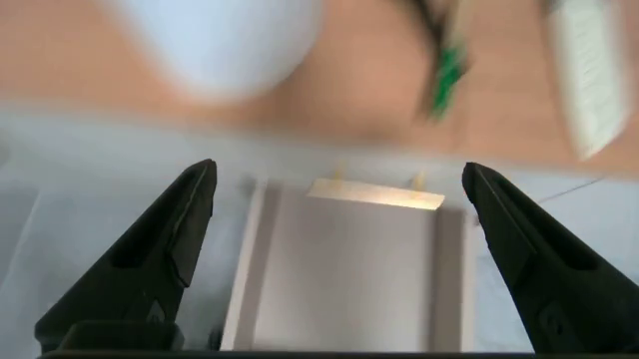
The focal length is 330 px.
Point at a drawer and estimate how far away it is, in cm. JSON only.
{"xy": [353, 284], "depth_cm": 63.7}
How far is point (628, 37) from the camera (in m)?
0.299
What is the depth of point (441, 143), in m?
0.269
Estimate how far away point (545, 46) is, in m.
0.291
